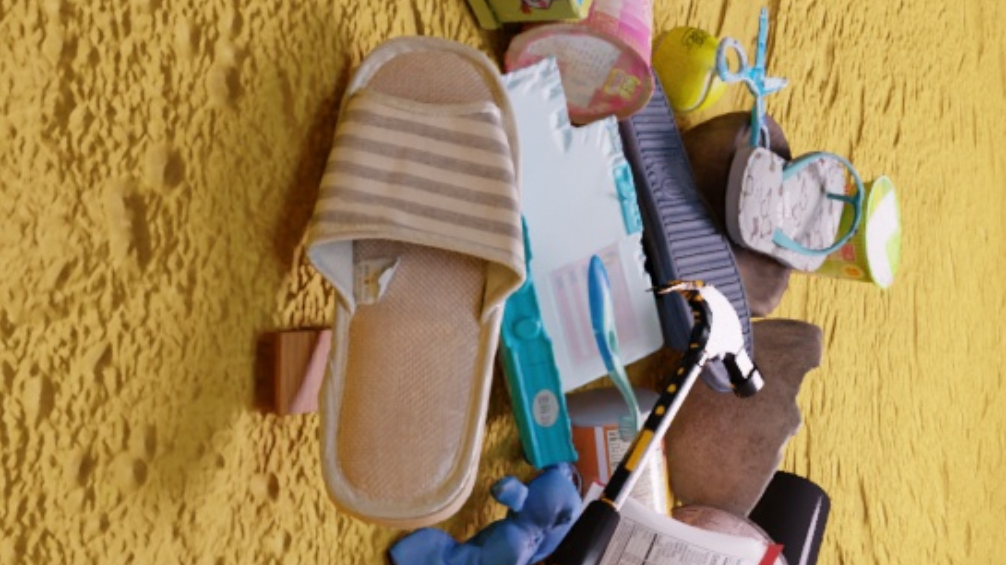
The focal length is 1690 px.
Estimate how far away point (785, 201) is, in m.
1.282
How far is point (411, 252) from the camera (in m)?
0.863
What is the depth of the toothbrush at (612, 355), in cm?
105.6
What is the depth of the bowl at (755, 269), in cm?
132.5
